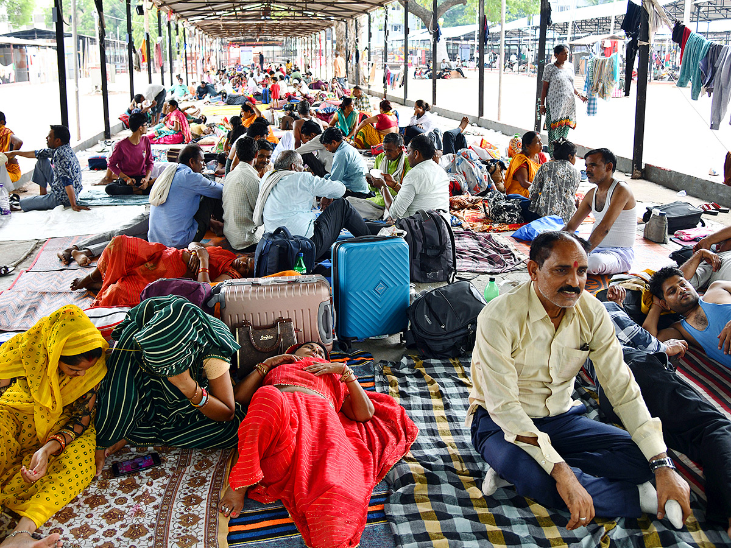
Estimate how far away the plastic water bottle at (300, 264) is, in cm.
432.8
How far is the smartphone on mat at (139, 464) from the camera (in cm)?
263.9
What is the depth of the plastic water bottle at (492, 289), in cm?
427.3
